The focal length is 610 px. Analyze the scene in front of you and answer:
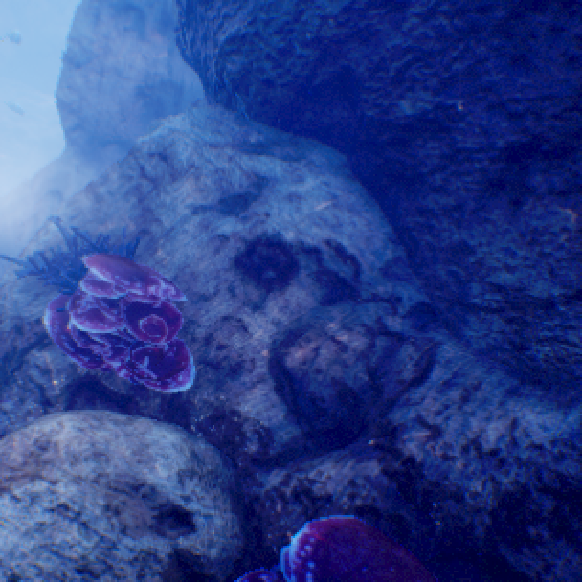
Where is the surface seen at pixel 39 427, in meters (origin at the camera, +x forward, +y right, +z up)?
(3.50, -1.54, -0.84)

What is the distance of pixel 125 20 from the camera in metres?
11.0

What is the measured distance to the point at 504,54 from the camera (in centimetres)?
460

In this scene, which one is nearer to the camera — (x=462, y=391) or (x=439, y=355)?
(x=462, y=391)

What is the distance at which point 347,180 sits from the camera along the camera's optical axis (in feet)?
19.7

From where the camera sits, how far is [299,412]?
15.6 feet

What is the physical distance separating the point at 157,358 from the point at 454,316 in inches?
89.5

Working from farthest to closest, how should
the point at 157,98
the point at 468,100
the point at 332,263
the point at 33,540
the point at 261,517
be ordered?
the point at 157,98 → the point at 332,263 → the point at 468,100 → the point at 261,517 → the point at 33,540

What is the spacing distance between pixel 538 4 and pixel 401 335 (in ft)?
7.74

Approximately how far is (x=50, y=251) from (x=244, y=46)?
106 inches

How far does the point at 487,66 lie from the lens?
470 cm

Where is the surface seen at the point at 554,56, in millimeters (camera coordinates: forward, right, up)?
(4326, 1637, 1465)

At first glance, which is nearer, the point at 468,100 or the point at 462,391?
the point at 462,391

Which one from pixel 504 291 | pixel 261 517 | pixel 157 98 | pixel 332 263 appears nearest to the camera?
pixel 261 517

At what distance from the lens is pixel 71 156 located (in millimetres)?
11262

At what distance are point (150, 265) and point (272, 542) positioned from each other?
2.69 m

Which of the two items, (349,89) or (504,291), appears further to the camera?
(349,89)

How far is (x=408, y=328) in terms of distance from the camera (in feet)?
16.4

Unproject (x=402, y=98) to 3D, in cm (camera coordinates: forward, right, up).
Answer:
(522, 85, 151)

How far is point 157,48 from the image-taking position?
10987 millimetres

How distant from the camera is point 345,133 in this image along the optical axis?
599cm

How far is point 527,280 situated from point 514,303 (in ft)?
0.57

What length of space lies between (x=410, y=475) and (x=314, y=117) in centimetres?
363
